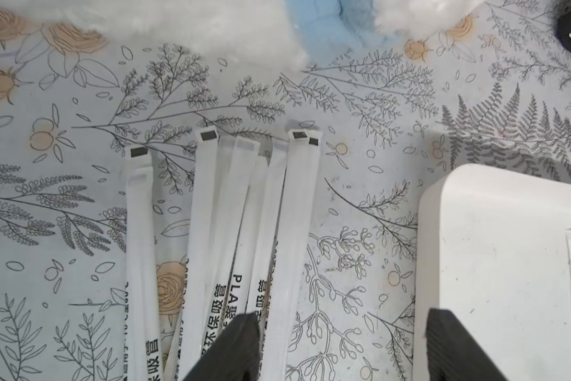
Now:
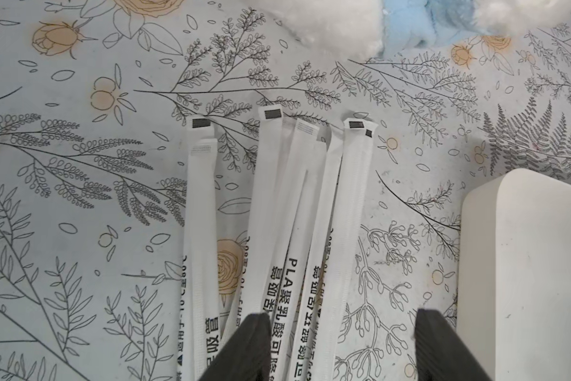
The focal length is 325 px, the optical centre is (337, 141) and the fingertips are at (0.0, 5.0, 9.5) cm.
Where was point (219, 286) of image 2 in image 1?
[162, 309]
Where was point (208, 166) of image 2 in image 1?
[145, 194]
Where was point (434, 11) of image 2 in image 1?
[349, 19]
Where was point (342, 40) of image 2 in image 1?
[260, 58]
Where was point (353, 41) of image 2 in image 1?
[272, 58]
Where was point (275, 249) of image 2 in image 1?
[218, 267]
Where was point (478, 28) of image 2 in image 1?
[385, 34]
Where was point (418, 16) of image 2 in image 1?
[332, 25]
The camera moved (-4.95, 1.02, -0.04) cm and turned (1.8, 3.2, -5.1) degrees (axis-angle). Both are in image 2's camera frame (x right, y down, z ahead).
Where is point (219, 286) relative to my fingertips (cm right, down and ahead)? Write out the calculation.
Match in image 1: (162, 309)
Lens distortion: small
Corrected for the turn = (162, 309) rotated by (-1.8, -3.2, 5.1) degrees = (119, 310)
Disparity in x = 119 - 219 = -100 px
Pixels from centre = 119 - 337 = -218 px
Depth = (focal length · move right - pixels from centre · move ahead) / disparity = (325 · (-4.95) - (-218) · (-0.04)) / (-100) = (-1608.75 - 8.72) / (-100) = -1617.47 / (-100) = 16.2 cm
Right of the camera ≈ -5.9 cm
Down from the camera ≈ 6.8 cm
Offset = (right, down, depth) - fingertips = (-5.9, 6.8, 16.2) - (0.0, 5.0, 9.5) = (-5.9, 1.8, 6.7) cm
Between the fingers? no
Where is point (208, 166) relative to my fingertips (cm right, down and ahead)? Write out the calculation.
Match in image 1: (145, 194)
Lens distortion: small
Corrected for the turn = (145, 194) rotated by (-1.8, -3.2, 5.1) degrees = (114, 188)
Disparity in x = 114 - 208 = -94 px
Pixels from centre = 114 - 337 = -223 px
Depth = (focal length · move right - pixels from centre · move ahead) / disparity = (325 · (-4.95) - (-223) · (-0.04)) / (-94) = (-1608.75 - 8.92) / (-94) = -1617.67 / (-94) = 17.2 cm
Right of the camera = (x - centre x) · depth / focal length = (208 - 337) · 17.2 / 325 = -6.8 cm
Down from the camera = (y - centre y) · depth / focal length = (166 - 141) · 17.2 / 325 = 1.3 cm
Offset = (right, down, depth) - fingertips = (-6.8, 1.3, 17.2) - (0.0, 5.0, 9.5) = (-6.8, -3.7, 7.7) cm
Between the fingers? no
